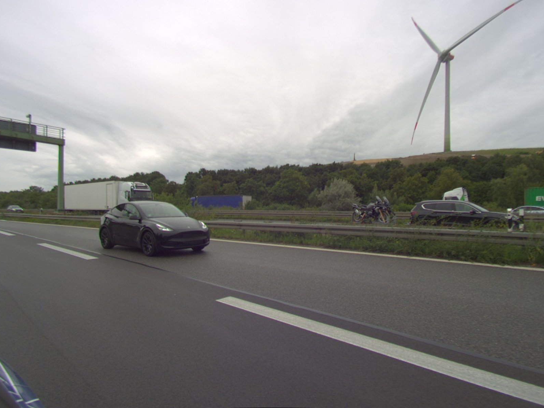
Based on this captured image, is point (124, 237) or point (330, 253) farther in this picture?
point (124, 237)

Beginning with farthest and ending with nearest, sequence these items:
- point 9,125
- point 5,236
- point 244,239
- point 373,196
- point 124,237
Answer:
point 373,196 → point 9,125 → point 5,236 → point 244,239 → point 124,237

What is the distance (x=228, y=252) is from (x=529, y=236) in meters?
7.99

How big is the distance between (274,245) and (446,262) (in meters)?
5.73

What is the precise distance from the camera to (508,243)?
8420 millimetres

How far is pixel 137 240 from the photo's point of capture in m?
11.3

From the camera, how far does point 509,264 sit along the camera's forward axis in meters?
8.00

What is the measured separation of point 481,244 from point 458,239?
2.02ft

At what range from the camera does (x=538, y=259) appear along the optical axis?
795 cm

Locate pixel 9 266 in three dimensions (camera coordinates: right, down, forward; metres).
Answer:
(-6.48, 1.50, 8.43)

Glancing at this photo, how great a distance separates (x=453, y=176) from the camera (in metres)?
63.8

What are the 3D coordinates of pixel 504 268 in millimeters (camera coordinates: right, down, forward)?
(5308, 1431, 7721)

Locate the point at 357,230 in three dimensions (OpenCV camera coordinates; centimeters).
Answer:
(283, 85, 1114)

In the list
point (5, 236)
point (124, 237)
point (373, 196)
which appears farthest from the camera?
point (373, 196)

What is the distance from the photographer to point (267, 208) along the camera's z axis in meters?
39.1

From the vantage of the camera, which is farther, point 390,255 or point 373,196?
point 373,196

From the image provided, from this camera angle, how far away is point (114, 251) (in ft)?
36.3

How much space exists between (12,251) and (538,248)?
15.4 metres

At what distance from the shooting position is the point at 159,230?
11482 millimetres

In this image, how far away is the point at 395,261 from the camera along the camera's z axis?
884cm

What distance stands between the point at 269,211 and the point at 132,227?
2230 centimetres

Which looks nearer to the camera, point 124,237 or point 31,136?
point 124,237

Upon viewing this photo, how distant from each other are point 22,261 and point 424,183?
78515 millimetres
